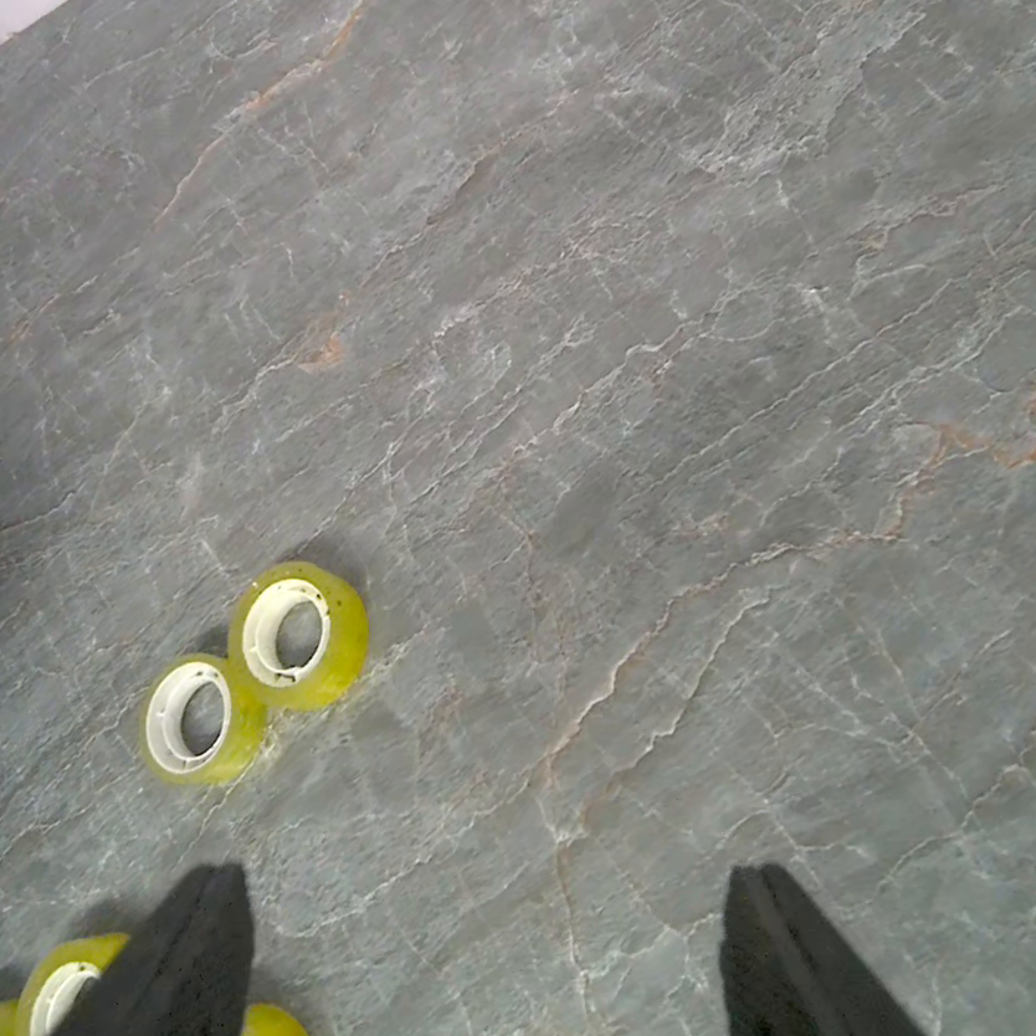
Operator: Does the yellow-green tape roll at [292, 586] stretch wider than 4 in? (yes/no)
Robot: No
